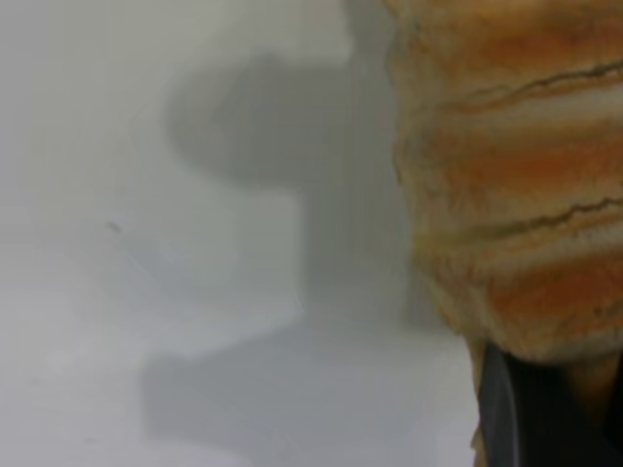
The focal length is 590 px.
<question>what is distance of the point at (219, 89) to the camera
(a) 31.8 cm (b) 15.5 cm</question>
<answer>(b)</answer>
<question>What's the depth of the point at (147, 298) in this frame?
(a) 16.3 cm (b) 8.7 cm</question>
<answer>(a)</answer>
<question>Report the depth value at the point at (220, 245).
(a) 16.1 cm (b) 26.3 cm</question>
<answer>(a)</answer>
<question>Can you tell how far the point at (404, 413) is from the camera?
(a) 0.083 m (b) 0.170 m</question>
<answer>(b)</answer>
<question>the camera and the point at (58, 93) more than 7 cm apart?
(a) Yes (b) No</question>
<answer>(a)</answer>
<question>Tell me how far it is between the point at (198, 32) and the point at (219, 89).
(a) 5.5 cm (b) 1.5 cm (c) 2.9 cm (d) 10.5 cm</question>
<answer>(b)</answer>
